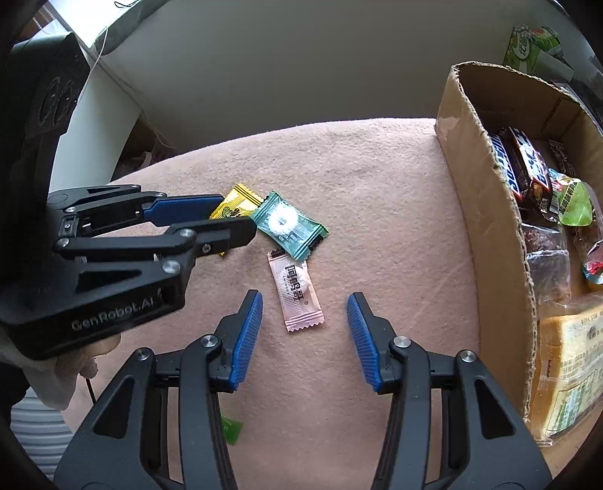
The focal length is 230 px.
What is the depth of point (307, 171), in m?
0.153
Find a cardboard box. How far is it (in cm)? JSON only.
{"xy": [474, 113], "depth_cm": 7.2}
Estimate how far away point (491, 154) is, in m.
0.066
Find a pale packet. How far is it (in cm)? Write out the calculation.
Location: (302, 312)
Opposite edges: (284, 250), (306, 327)
Size in pixels = sqrt((306 - 284)**2 + (327 - 250)**2) = 80 px
Physical size ~ 4.7 cm
Distance from the camera = focal length * physical size / size in pixels = 230 * 4.7 / 80 = 13.5 cm
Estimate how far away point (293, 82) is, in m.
0.523
